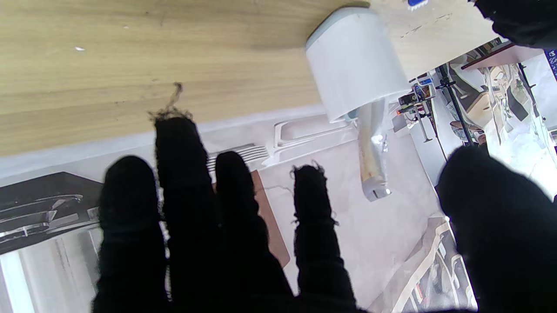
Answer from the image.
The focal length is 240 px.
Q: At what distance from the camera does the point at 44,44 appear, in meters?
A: About 0.175 m
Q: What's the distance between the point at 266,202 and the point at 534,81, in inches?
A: About 116.2 in
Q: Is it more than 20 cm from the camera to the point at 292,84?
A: Yep
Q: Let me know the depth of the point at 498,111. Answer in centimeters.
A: About 155.9 cm
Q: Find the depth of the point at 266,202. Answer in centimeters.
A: About 62.0 cm
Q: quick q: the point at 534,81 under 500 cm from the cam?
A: Yep
